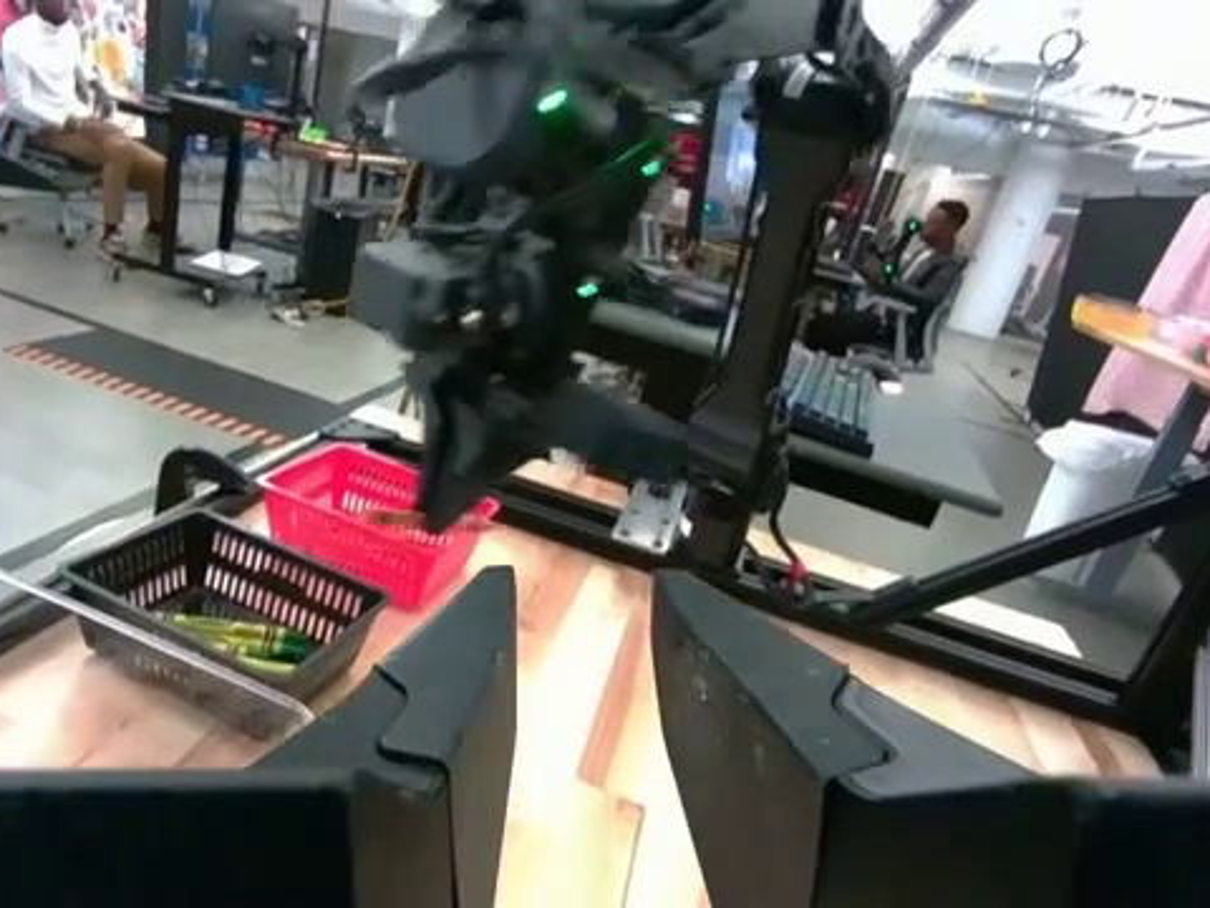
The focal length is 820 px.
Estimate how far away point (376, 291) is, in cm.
33.4
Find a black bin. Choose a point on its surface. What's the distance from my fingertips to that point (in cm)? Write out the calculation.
Where the fingertips would meet: pixel (589, 604), depth ≈ 11.0 cm
Black bin: pixel (195, 566), depth ≈ 53.6 cm
Forward = object depth - fingertip depth = 53.6 - 11.0 = 42.6 cm
Right of the fingertips ≈ -22.0 cm
Down from the fingertips ≈ 5.0 cm
Total distance = √(forward² + right² + down²) = √(42.6² + (-22.0)² + 5.0²) = 48.2 cm
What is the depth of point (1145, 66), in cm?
440.7
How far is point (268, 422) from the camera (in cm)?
298.4
